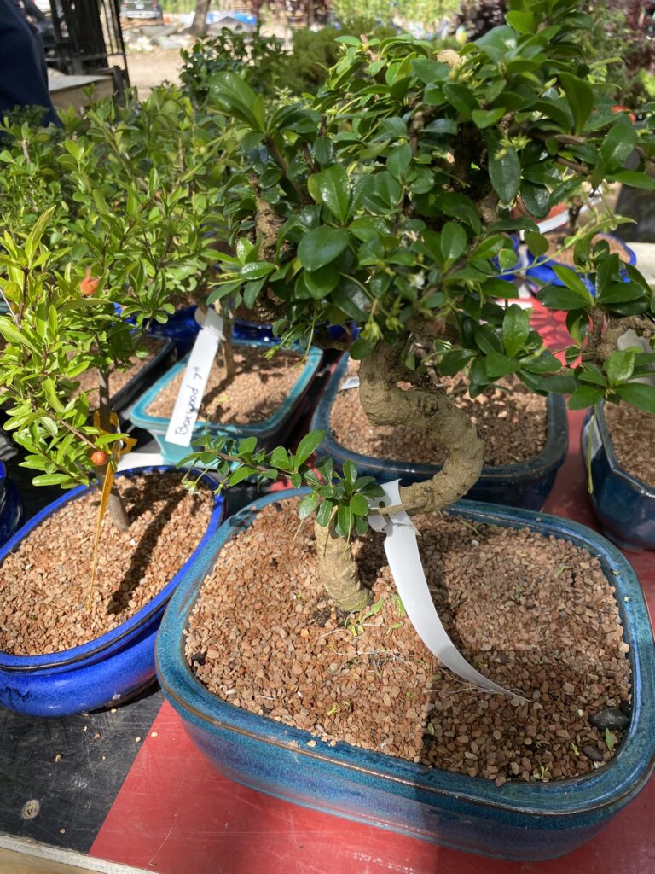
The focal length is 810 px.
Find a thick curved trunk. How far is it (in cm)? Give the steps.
Location: (414, 495)
Endpoints: (347, 610), (433, 385)
Size in pixels = √((433 − 347)² + (610 − 385)²) = 241 px
Actual size ≈ 13.8 cm
Distance = focal length × actual size ÷ size in pixels = 810 × 13.8 ÷ 241 = 46.4 cm
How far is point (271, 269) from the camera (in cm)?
37.1
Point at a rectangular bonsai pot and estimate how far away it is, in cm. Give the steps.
Location: (257, 430)
Endpoints: (141, 427), (304, 395)
Size in pixels = √((304 − 141)² + (427 − 395)²) = 166 px
Actual size ≈ 14.8 cm
Distance = focal length × actual size ÷ size in pixels = 810 × 14.8 ÷ 166 = 72.2 cm
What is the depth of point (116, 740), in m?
0.523
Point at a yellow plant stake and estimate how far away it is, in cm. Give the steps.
Location: (106, 492)
Endpoints: (88, 611), (116, 415)
Size in pixels = √((116 − 88)² + (611 − 415)²) = 198 px
Actual size ≈ 13.5 cm
Distance = focal length × actual size ÷ size in pixels = 810 × 13.5 ÷ 198 = 55.2 cm
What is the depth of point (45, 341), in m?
0.459
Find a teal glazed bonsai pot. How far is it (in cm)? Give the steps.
Location: (491, 480)
Endpoints: (313, 428), (555, 472)
Size in pixels = √((555 − 313)² + (472 − 428)²) = 246 px
Actual size ≈ 19.2 cm
Distance = focal length × actual size ÷ size in pixels = 810 × 19.2 ÷ 246 = 63.2 cm
